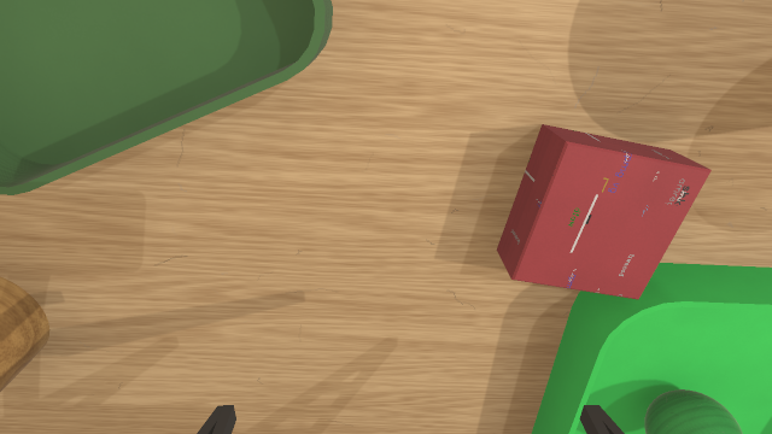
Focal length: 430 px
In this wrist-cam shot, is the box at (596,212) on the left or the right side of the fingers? right
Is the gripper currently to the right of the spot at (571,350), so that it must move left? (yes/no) no
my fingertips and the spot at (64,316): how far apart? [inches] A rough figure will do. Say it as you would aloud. seven inches
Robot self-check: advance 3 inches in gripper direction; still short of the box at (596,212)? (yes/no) no
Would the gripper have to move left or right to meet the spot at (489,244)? right
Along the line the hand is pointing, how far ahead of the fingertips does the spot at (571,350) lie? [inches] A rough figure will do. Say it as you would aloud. three inches
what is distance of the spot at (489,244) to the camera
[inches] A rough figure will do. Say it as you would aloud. eight inches
